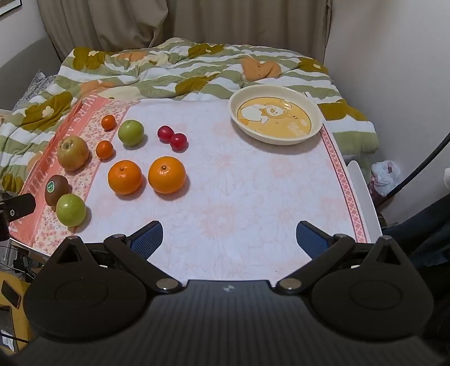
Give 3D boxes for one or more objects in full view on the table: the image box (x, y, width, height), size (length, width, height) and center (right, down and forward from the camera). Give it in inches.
- green fruit: [56, 194, 30, 33]; [1.8, 1.8, 1.9]; [-9.7, 2.1, 10.8] in
- orange fruit: [108, 160, 34, 35]; [2.0, 1.9, 1.7]; [-6.2, 0.0, 12.3] in
- orange fruit: [148, 156, 38, 38]; [2.0, 2.0, 1.8]; [-3.4, -0.2, 12.4] in
- red grape: [170, 133, 18, 18]; [1.1, 0.9, 0.9]; [-3.3, -2.8, 14.7] in

